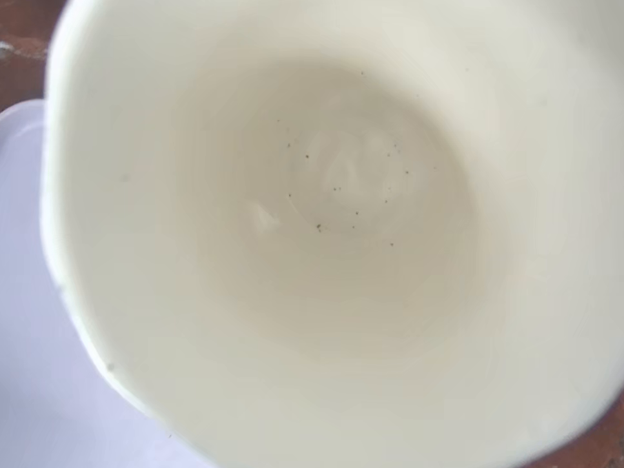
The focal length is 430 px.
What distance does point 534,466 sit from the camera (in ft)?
0.784

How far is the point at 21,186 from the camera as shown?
0.796 ft

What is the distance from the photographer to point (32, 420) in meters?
0.243

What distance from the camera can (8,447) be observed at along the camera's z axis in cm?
24.3

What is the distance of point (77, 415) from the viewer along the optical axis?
0.794ft

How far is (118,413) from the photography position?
241 mm

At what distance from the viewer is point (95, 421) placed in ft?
0.793

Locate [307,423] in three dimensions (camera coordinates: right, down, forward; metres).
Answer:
(-0.001, 0.029, 0.076)

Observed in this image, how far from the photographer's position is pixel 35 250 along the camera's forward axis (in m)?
0.243

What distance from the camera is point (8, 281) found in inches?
9.58
